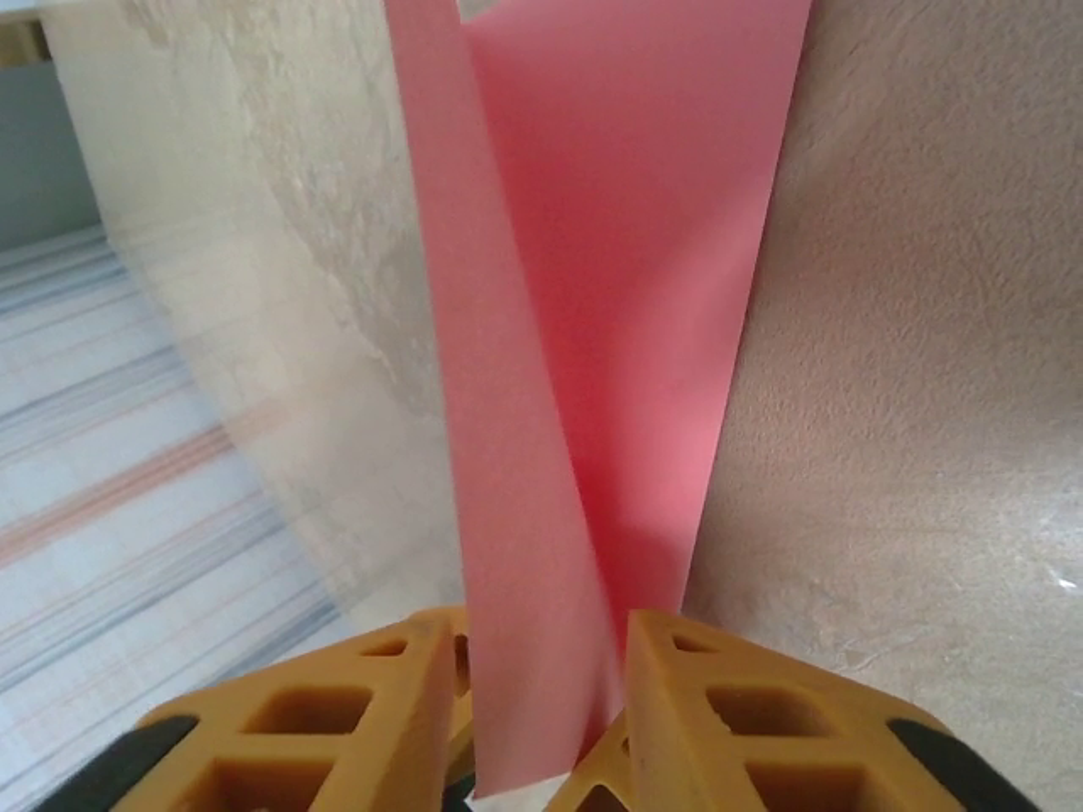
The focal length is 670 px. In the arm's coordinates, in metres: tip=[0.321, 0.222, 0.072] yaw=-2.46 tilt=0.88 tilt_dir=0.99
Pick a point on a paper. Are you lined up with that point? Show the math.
Paper: at (596, 139)
Spot straight below the gripper: (787, 445)
Offset right in the image ≈ -0.042 m
Offset up in the image ≈ 0.048 m
Image right, in the arm's axes = (cos(yaw), sin(yaw)) = (cos(-2.46), sin(-2.46)) = (-0.777, -0.630)
Image up, in the arm's axes = (-sin(yaw), cos(yaw)) = (0.630, -0.777)
Move = offset right · image right + offset up · image up = -0.042 · (-0.777, -0.630) + 0.048 · (0.630, -0.777) = (0.063, -0.011) m
New position = tip + move = (0.321, 0.222) + (0.063, -0.011) = (0.384, 0.211) m
Distance to move = √(0.063² + (-0.011)²) = 0.064 m
Lined up (within 0.02 m)? 0.064 ≥ 0.02, so no
